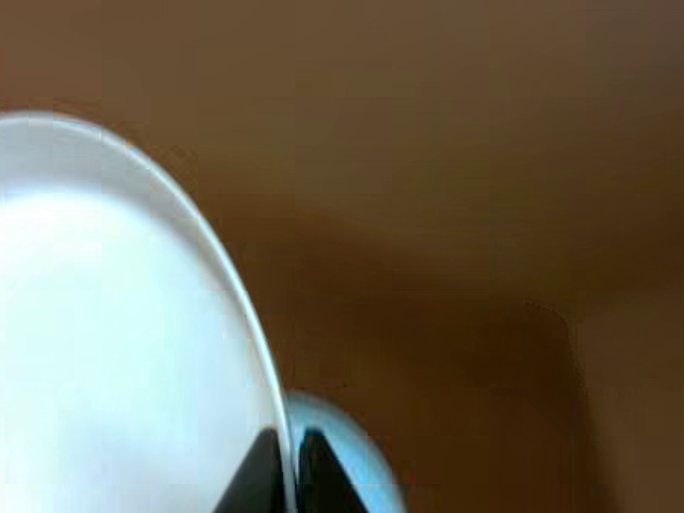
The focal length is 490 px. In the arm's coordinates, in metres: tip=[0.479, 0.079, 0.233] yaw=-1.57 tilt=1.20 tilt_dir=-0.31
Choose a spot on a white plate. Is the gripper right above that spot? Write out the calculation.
White plate: at (47, 394)
Spot straight below the gripper: (189, 491)
Offset right in the image: about -0.033 m
Offset up in the image: about 0.027 m
Image right, in the arm's axes = (cos(yaw), sin(yaw)) = (cos(-1.57), sin(-1.57)) = (0.001, -1.000)
Image up, in the arm's axes = (-sin(yaw), cos(yaw)) = (1.000, 0.001)
Move = offset right * image right + offset up * image up = -0.033 * (0.001, -1.000) + 0.027 * (1.000, 0.001) = (0.027, 0.033) m
New position = tip + move = (0.479, 0.079) + (0.027, 0.033) = (0.506, 0.112) m
Distance to move = sqrt(0.027^2 + 0.033^2) = 0.043 m
Lined up (within 0.02 m)? 0.043 >= 0.02, so no
